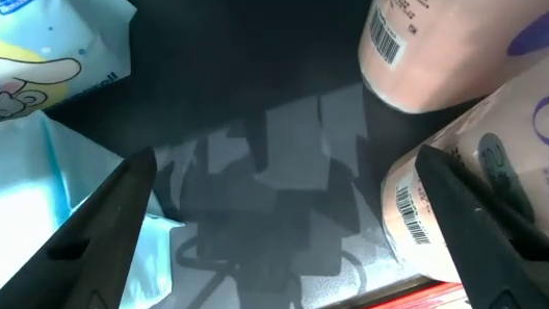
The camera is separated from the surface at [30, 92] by 21.3 centimetres.
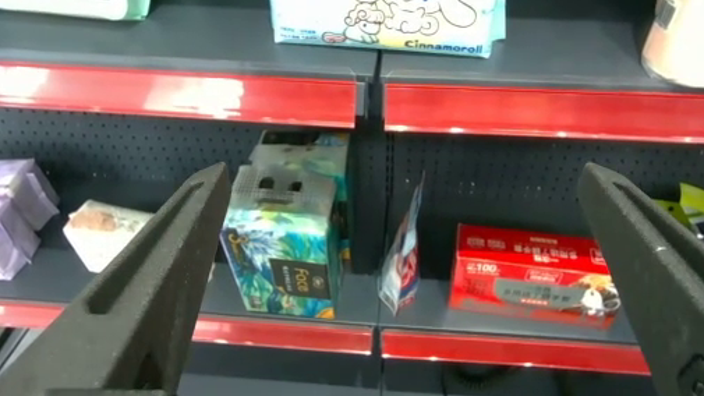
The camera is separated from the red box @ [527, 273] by 60.7 centimetres.
